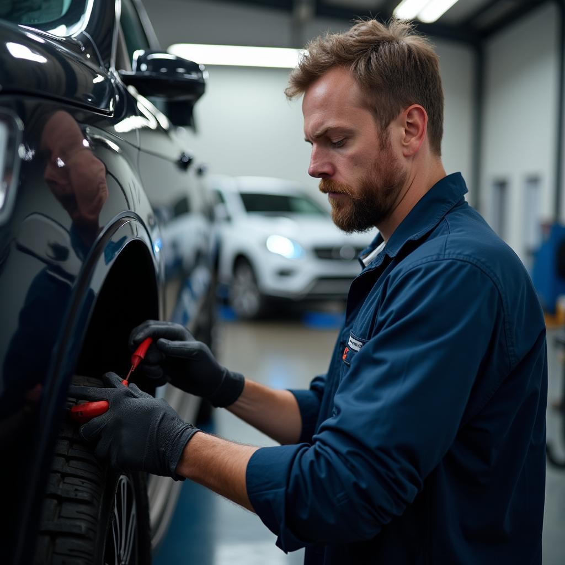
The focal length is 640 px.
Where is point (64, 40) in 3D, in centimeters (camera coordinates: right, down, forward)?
(-37, -42, 109)

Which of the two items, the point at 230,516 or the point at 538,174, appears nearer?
the point at 230,516

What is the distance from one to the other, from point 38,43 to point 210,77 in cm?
1138

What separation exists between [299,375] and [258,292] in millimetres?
2311

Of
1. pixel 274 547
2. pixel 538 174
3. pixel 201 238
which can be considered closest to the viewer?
pixel 274 547

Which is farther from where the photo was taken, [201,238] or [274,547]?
[201,238]

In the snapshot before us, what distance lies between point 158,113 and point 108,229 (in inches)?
37.2

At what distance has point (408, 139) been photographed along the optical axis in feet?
3.92

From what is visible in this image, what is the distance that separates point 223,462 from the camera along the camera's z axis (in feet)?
3.32

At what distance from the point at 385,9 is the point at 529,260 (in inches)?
200

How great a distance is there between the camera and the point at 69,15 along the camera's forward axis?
1.22 metres

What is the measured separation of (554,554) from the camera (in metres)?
2.08

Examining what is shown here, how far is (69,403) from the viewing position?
1044mm

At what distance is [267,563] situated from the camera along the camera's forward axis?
2.00 metres

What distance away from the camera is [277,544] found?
39.4 inches

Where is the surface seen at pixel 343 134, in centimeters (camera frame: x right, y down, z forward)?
(11, -27, 118)

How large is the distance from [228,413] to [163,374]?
213cm

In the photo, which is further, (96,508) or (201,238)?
(201,238)

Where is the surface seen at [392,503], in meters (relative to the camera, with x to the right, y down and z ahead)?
(0.16, 0.31, 0.90)

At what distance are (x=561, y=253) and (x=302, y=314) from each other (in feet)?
10.1

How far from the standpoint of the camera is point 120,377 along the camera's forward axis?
1.22 metres

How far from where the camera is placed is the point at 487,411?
100 cm

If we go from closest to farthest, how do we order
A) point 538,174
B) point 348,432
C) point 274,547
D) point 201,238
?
point 348,432 → point 274,547 → point 201,238 → point 538,174
